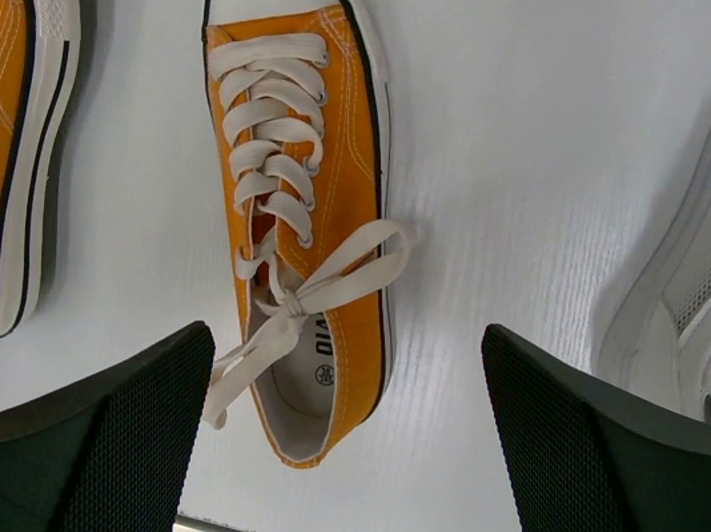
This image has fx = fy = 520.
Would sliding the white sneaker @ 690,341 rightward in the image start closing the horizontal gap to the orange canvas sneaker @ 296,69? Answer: No.
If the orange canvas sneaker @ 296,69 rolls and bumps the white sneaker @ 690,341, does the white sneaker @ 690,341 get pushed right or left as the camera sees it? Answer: Right.
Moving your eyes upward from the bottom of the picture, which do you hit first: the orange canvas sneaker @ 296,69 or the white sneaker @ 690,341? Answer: The white sneaker.
